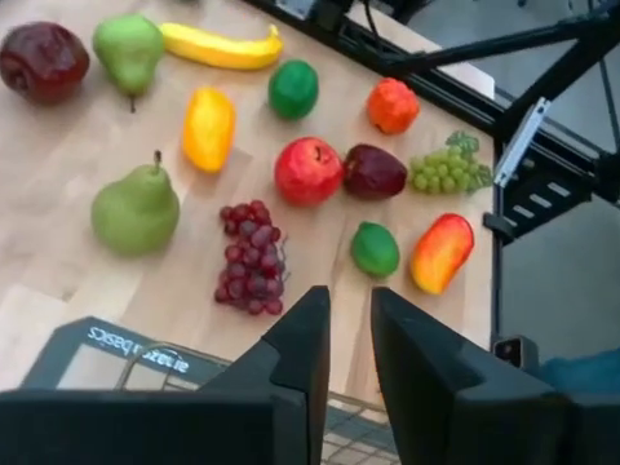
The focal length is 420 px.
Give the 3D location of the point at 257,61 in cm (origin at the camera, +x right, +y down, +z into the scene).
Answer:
(-7.3, -23.9, 58.5)

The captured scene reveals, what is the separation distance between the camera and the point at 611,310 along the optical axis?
1.977 m

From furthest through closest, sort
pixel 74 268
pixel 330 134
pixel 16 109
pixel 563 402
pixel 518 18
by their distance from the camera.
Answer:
1. pixel 518 18
2. pixel 330 134
3. pixel 16 109
4. pixel 74 268
5. pixel 563 402

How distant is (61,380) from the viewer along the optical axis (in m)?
0.345

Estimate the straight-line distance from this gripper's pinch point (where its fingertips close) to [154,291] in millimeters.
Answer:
341

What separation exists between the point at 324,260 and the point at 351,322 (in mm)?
79

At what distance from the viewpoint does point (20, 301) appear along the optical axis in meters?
0.360

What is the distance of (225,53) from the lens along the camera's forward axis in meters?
0.560

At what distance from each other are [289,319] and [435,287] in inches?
17.59

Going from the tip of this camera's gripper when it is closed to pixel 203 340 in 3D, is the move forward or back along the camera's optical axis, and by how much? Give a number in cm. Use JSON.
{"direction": "forward", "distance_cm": 29.4}

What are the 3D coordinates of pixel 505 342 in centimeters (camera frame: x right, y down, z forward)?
(23.9, 13.5, 50.7)

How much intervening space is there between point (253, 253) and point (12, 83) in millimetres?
293

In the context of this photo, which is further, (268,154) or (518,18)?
(518,18)

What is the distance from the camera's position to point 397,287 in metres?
0.519

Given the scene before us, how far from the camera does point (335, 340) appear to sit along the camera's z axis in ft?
1.494

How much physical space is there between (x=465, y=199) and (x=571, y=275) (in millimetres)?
1691

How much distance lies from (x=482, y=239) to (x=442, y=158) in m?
0.137

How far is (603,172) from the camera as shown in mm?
779

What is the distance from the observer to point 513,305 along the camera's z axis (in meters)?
1.751

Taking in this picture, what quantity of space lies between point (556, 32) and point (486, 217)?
277 mm

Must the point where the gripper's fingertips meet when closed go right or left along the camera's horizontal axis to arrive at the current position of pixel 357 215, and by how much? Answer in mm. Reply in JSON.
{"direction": "right", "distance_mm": 51}

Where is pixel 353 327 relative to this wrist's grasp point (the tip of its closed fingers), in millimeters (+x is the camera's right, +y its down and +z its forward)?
(38, 87, 362)

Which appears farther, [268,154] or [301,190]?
[268,154]

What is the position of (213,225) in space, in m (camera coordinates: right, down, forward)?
(-0.107, -0.008, 0.464)

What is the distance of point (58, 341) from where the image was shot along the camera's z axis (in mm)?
357

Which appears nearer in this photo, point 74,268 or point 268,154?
point 74,268

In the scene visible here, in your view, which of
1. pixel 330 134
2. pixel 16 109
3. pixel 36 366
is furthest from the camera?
pixel 330 134
